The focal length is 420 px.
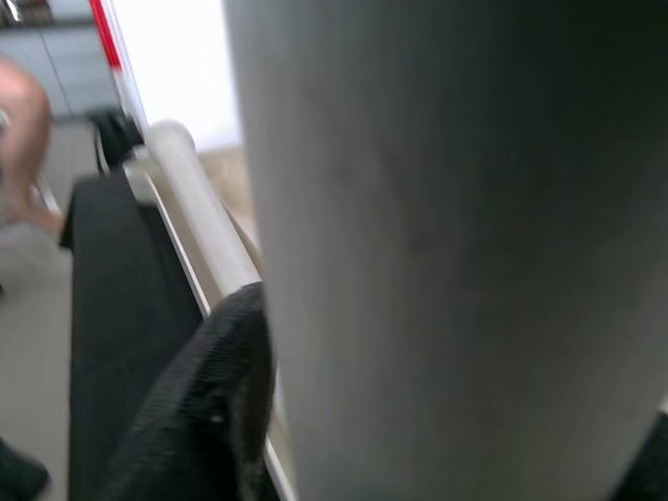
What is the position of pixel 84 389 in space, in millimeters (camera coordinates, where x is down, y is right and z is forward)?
(87, -152, 254)

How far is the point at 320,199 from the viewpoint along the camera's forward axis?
4.8 centimetres

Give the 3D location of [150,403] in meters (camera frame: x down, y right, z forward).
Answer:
(0.025, -0.029, 0.065)

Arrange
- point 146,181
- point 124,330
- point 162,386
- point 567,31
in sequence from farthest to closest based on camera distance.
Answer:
point 146,181
point 124,330
point 162,386
point 567,31

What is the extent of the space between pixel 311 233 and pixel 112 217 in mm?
443

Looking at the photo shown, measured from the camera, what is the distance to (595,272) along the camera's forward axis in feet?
0.16

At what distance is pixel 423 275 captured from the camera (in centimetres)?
5.0

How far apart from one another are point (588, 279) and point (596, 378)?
0.02m

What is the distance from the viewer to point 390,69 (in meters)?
0.04

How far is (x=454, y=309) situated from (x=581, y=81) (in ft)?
0.09

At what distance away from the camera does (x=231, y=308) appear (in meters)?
0.08

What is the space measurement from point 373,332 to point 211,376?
0.098ft

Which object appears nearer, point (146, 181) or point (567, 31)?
point (567, 31)

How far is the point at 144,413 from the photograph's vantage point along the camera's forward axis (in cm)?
6.4

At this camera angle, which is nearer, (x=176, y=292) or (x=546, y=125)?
(x=546, y=125)

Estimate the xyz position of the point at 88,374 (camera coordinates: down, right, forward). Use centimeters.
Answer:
(8.1, -15.5, 26.3)

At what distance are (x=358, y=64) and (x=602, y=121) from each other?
0.03 m

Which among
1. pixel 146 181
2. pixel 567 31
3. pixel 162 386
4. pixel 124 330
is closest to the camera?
pixel 567 31

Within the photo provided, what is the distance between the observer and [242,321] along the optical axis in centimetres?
7.6

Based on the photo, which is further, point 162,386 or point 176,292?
point 176,292

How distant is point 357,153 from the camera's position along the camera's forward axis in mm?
45

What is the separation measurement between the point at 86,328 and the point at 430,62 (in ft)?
1.07

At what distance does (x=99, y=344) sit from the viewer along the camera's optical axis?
0.28 meters
